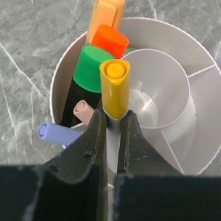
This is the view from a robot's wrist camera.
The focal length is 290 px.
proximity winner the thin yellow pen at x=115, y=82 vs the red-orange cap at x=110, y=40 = thin yellow pen
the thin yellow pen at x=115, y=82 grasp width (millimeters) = 12
